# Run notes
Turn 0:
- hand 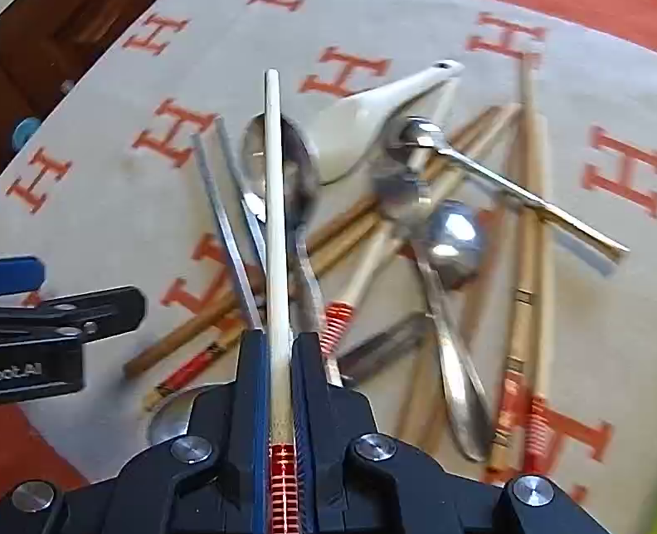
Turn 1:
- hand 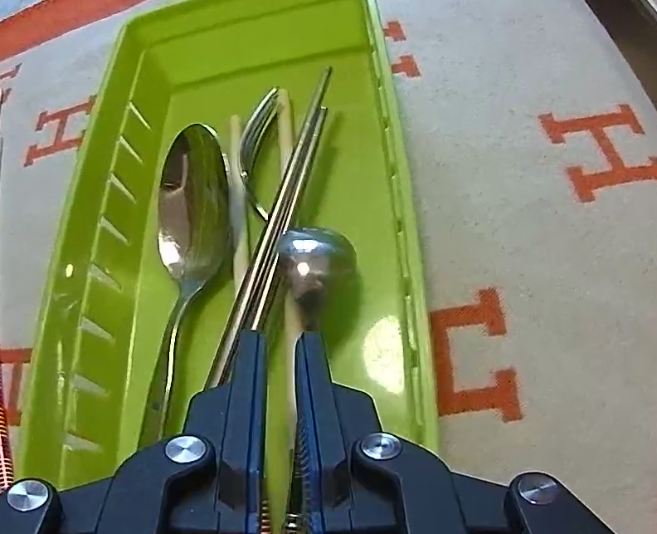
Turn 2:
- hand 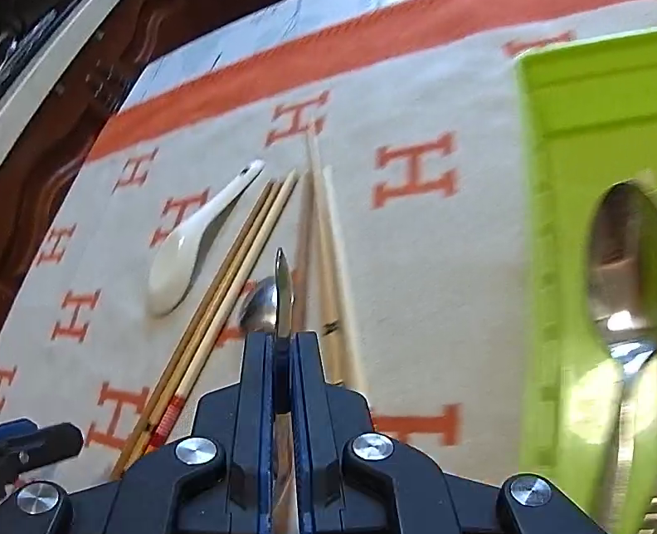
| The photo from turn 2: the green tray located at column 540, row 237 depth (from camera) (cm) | 16 |
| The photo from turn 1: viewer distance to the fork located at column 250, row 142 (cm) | 20 |
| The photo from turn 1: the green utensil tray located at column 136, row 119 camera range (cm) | 21 |
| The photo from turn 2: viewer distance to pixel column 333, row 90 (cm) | 34 |
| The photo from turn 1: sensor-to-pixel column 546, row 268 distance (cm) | 17 |
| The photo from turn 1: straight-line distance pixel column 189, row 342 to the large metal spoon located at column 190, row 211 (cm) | 5 |
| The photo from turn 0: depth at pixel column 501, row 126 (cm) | 26 |
